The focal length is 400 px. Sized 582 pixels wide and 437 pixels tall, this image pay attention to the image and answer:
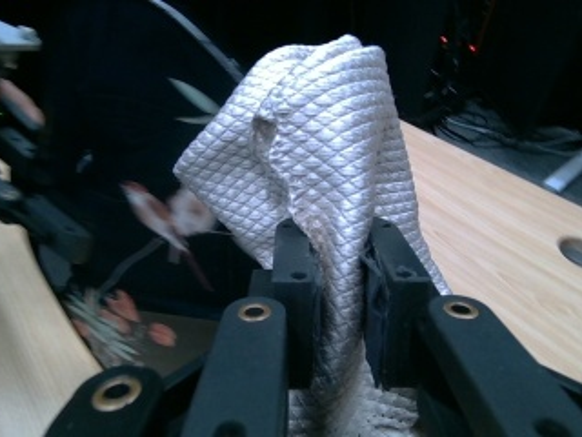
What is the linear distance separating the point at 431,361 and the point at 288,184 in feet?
0.16

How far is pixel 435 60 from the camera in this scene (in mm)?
1690

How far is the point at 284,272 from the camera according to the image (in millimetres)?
78

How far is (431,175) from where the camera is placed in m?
0.50

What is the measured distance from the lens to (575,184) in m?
1.60

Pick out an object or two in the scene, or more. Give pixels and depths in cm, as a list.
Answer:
- cloth (315,155): 9.2 cm

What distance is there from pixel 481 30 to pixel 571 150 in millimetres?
684

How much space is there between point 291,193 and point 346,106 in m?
0.02

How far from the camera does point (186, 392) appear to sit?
2.53 inches

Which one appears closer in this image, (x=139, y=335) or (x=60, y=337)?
(x=139, y=335)

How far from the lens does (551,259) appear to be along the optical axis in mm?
400

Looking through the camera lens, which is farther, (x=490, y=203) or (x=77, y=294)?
(x=490, y=203)

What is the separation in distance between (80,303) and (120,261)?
0.05 m

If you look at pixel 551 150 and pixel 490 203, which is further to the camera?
pixel 551 150

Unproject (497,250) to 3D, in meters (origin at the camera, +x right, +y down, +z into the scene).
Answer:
(0.215, 0.033, 0.406)

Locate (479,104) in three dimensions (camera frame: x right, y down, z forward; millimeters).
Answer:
(1003, -605, 2075)

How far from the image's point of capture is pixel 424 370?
7.2 cm

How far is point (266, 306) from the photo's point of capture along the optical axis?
0.231ft
